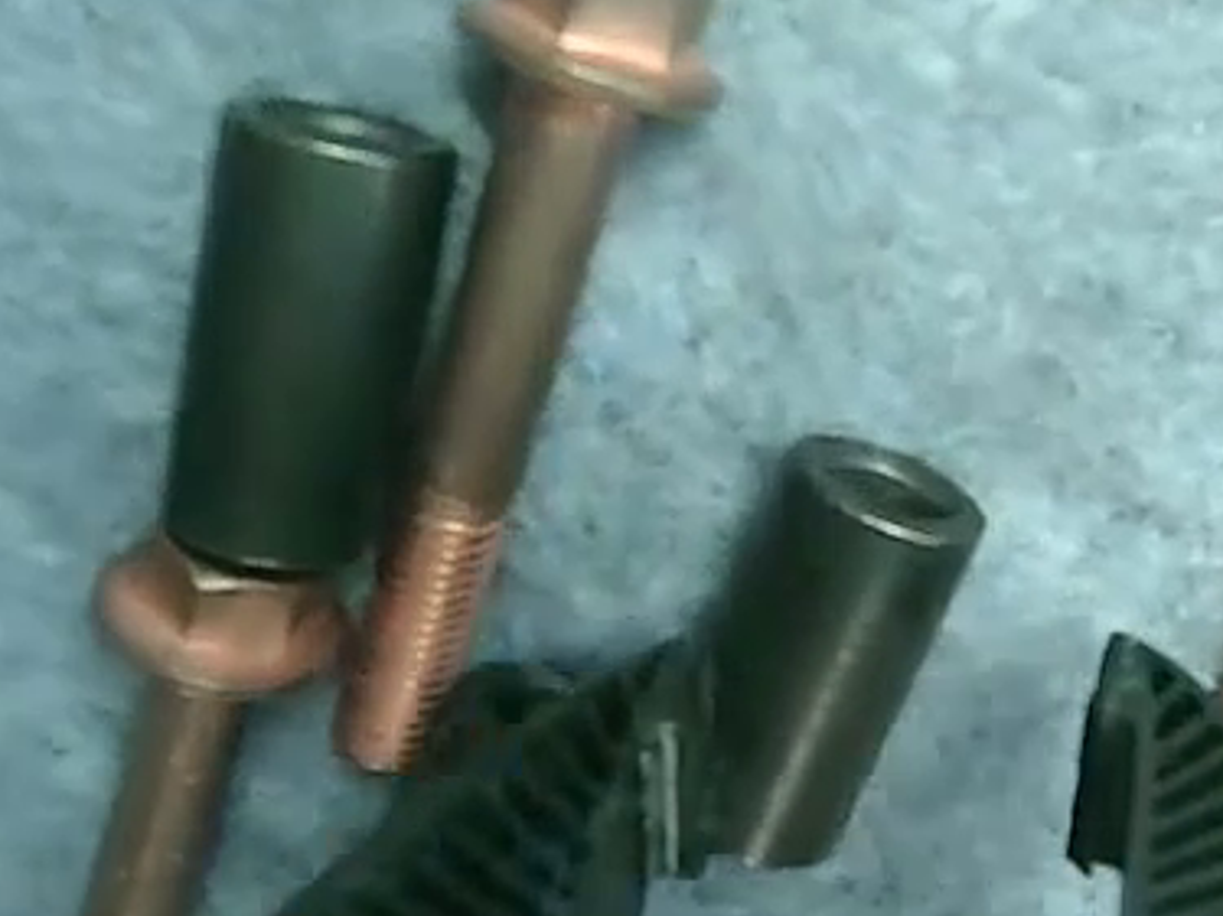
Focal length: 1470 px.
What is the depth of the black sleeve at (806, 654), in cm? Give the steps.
Actual span ≈ 3.8 cm
Endpoints: (712, 853), (902, 453)
Apparent span = sqrt((902 - 712)^2 + (853 - 453)^2) = 443 px
Depth = focal length * actual span / apparent span = 1470 * 3.8 / 443 = 12.6 cm
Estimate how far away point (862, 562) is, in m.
0.116
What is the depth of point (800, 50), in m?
0.119
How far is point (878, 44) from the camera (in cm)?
11.9
